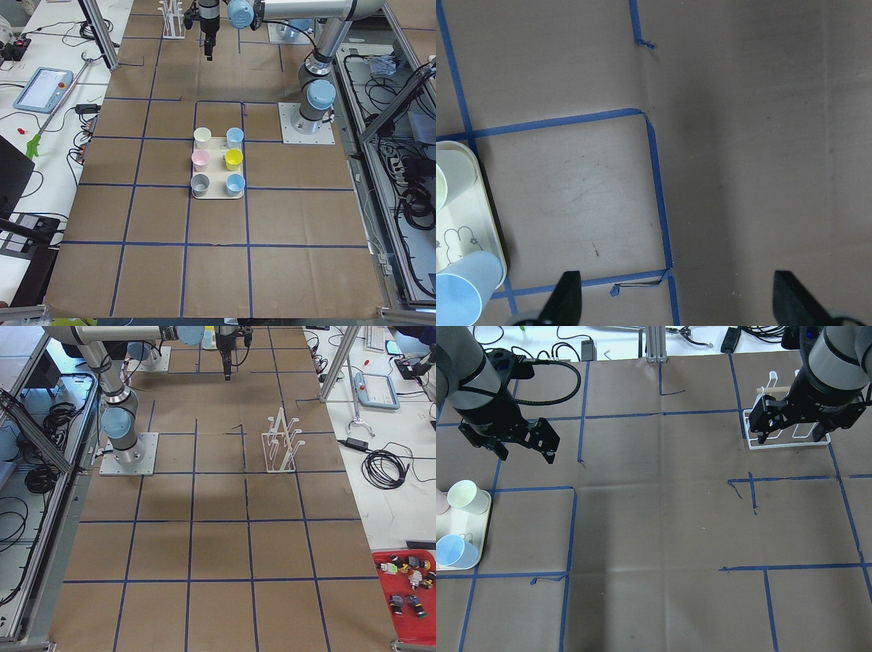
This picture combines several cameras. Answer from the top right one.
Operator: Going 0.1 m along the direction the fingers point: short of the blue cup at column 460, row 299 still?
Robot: yes
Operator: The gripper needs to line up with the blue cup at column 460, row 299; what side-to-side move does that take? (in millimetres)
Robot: To line the gripper up with the blue cup at column 460, row 299, it needs to move 277 mm left.
